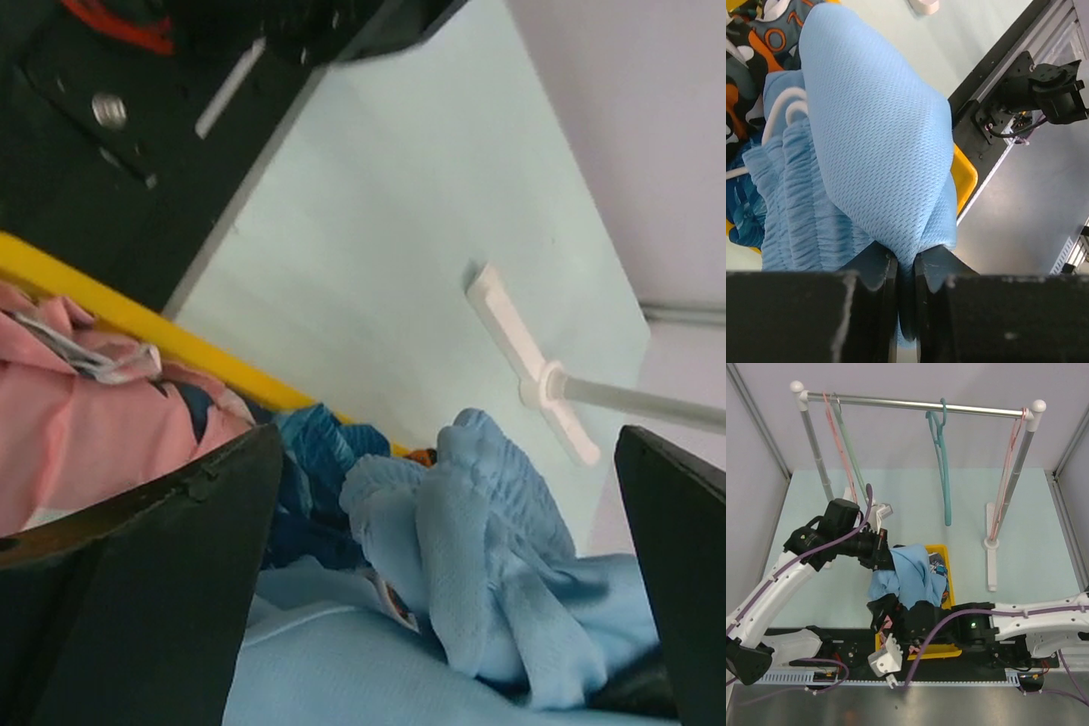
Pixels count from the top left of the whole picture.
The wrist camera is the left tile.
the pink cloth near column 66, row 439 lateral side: Left
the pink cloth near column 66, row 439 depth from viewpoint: 22 cm
